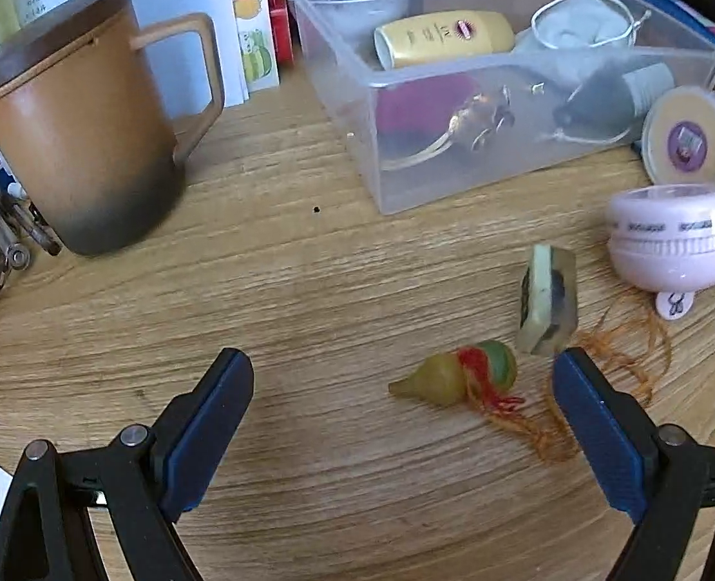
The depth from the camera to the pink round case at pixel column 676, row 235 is 4.0 inches.
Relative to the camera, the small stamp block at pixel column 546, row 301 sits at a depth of 4.8 inches.
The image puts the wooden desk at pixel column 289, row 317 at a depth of 6.0 inches.
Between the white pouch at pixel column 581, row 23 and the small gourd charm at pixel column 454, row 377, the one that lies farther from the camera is the white pouch.
